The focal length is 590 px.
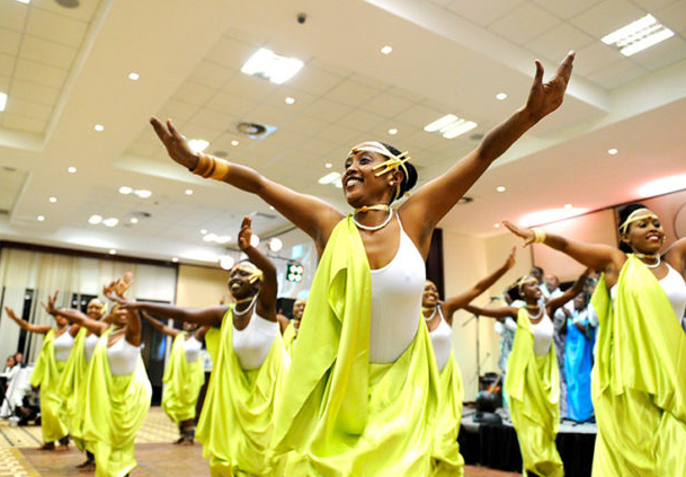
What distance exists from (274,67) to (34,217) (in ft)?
29.9

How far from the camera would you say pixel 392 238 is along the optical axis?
1.79m

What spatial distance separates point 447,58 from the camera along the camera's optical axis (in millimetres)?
6634

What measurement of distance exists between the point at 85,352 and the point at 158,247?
33.0 ft

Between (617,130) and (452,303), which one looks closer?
(452,303)

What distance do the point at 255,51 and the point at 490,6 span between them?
9.14ft

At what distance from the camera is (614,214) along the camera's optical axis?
11.5 meters

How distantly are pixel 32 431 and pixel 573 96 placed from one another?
32.8ft

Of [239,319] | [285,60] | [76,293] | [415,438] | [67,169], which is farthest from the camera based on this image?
[76,293]

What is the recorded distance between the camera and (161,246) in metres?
16.9

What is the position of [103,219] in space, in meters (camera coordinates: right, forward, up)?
(-5.96, 14.73, 0.48)

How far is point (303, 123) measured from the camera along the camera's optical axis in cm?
889

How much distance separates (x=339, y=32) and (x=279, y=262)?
367 inches

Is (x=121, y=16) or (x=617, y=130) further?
(x=617, y=130)

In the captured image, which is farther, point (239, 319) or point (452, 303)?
point (452, 303)

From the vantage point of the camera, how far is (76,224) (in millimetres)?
15351

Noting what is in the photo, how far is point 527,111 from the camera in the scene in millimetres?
1735

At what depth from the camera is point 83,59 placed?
6887 mm

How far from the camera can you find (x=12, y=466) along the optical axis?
6142 millimetres

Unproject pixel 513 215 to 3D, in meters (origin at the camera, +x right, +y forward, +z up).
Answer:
(3.69, 12.67, 0.49)

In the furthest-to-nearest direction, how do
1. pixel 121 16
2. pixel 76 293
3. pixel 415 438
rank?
pixel 76 293, pixel 121 16, pixel 415 438

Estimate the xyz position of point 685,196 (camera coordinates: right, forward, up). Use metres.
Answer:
(6.02, 10.20, 0.73)

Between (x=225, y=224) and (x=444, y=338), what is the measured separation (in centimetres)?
1097
